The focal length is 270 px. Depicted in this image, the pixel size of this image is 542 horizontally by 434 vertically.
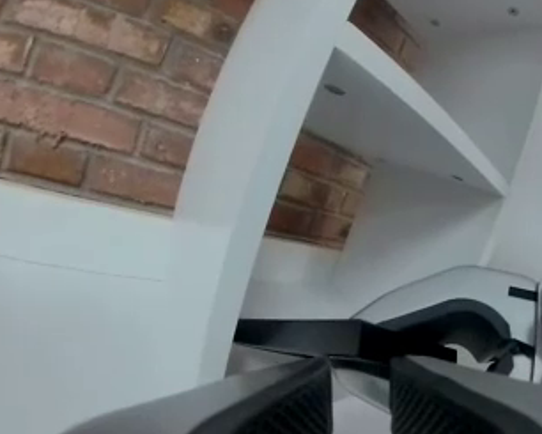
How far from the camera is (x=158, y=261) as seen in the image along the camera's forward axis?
33.9 centimetres

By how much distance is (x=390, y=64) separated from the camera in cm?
11.9

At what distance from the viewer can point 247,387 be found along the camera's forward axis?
83 mm

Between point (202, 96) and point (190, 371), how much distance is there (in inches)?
13.72

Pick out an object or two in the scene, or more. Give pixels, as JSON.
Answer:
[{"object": "brick wall", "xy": [9, 48]}]

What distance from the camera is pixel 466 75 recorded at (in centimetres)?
28.5

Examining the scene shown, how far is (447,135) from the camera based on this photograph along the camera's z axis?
0.149 metres

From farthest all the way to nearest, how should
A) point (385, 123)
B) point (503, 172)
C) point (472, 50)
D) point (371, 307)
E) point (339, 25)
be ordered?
1. point (472, 50)
2. point (503, 172)
3. point (385, 123)
4. point (371, 307)
5. point (339, 25)

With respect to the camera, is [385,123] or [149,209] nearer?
[385,123]

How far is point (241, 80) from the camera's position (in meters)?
0.184

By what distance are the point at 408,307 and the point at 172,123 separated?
375 millimetres

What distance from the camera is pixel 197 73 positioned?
1.205 feet

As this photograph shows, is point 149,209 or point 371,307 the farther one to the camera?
point 149,209

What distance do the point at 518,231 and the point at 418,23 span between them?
1.597ft

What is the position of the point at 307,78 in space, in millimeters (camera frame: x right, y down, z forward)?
(13, -60, 109)

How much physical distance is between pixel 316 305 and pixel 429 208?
0.860ft

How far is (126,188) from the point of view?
0.379m

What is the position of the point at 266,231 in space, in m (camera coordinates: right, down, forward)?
(-0.008, 0.025, 0.481)
